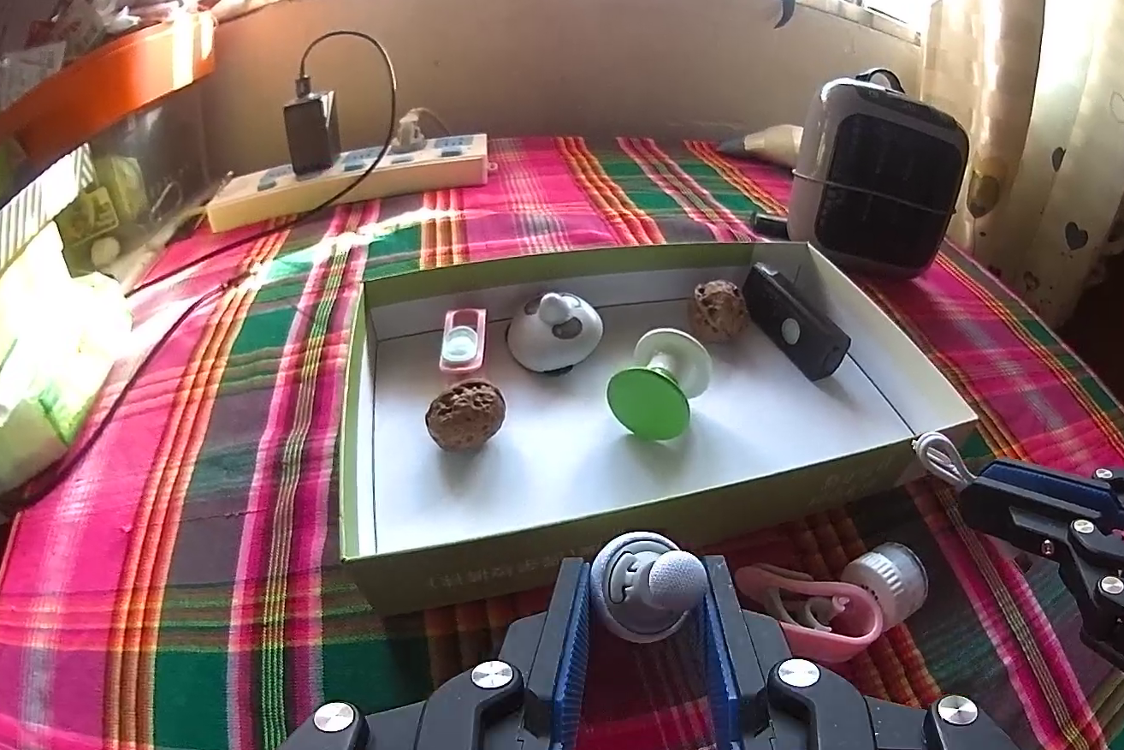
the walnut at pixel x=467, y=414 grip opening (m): 0.03
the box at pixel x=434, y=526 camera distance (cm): 17
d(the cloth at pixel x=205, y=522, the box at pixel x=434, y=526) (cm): 10
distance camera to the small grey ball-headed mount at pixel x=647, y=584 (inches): 4
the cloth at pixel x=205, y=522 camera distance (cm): 15
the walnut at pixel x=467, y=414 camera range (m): 0.18
